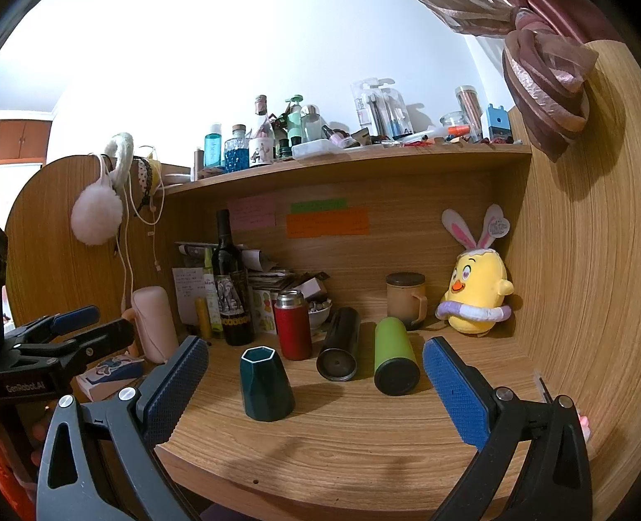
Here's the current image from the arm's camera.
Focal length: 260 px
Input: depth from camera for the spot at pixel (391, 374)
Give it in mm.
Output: about 320 millimetres
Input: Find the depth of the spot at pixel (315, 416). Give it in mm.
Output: about 298 millimetres
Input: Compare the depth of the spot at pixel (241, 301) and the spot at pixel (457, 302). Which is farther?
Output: the spot at pixel (241, 301)
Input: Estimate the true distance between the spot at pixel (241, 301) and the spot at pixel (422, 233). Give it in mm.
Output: about 444 millimetres
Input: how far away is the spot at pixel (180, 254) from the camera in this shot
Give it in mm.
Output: about 598 millimetres
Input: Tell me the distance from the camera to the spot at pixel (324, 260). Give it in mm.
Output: about 650 millimetres
